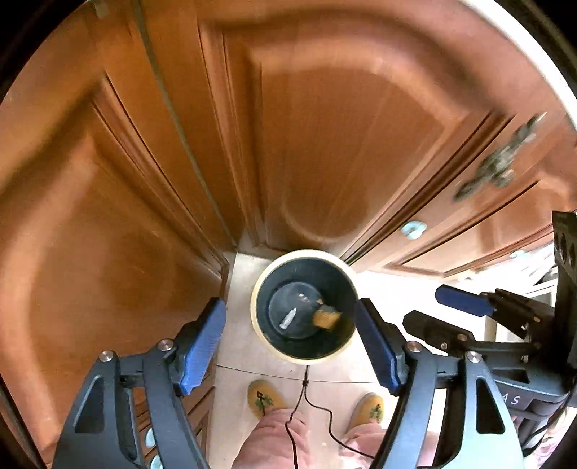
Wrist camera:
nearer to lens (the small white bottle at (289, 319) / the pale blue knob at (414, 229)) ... the pale blue knob
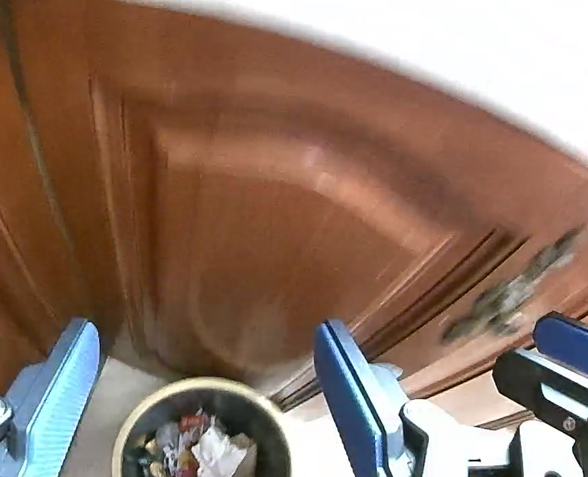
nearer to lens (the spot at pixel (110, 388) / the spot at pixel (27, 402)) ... the spot at pixel (27, 402)
